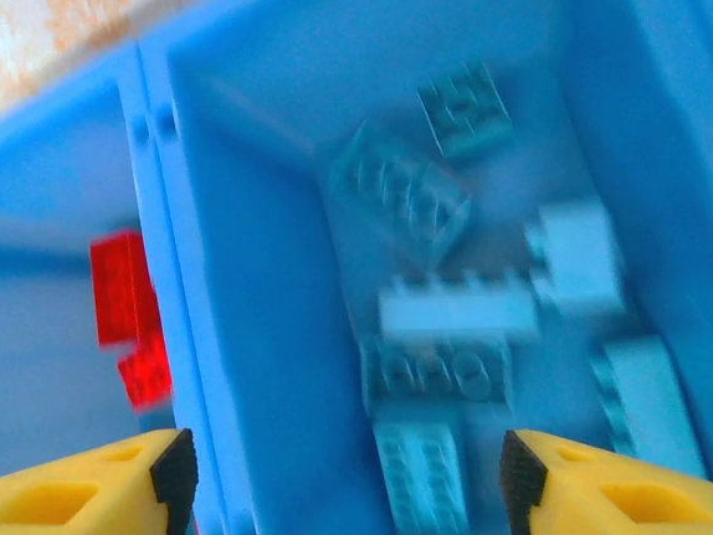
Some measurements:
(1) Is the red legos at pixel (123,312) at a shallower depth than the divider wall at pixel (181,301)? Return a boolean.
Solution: false
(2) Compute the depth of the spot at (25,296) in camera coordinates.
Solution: 251 mm
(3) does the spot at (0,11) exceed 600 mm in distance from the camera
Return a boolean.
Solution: false
